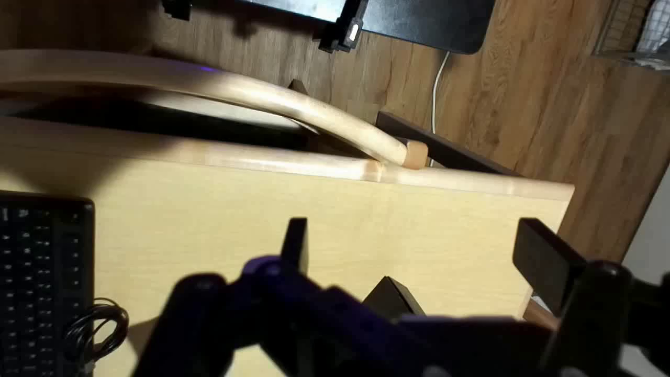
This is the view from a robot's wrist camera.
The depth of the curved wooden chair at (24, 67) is 13 in.
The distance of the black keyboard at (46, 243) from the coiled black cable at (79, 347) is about 6 in.
